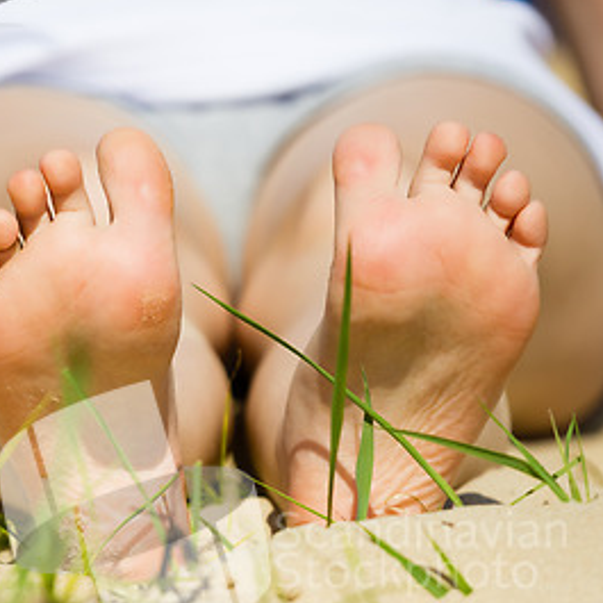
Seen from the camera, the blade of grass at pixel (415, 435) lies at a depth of 27 inches.
